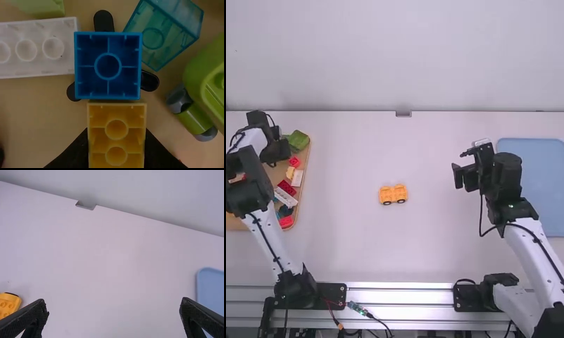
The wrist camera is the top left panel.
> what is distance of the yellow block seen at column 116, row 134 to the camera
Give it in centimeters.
7.4
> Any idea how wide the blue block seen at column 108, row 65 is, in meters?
0.032
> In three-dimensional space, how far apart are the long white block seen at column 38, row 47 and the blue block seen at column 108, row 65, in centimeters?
4.4
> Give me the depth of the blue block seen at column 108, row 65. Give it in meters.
0.071
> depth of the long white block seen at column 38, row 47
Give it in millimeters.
80
